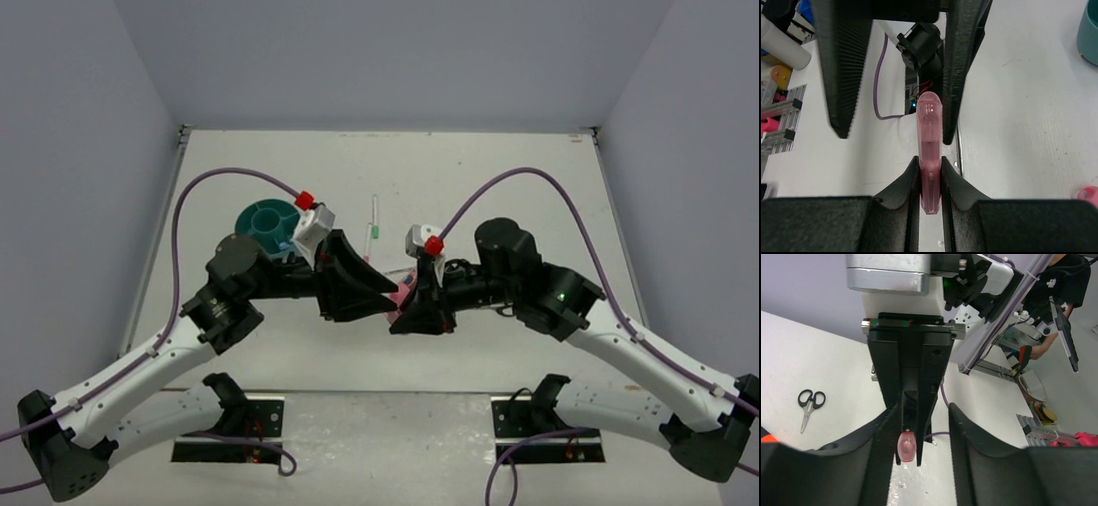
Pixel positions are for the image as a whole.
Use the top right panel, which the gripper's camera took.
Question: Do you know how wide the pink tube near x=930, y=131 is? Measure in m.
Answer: 0.013 meters

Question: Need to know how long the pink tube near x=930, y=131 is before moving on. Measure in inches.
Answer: 2.9 inches

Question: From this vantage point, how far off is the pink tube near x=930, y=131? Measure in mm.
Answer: 111 millimeters

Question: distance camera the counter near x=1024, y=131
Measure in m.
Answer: 0.404 meters

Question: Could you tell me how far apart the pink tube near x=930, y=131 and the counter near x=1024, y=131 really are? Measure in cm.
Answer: 34.3 centimeters

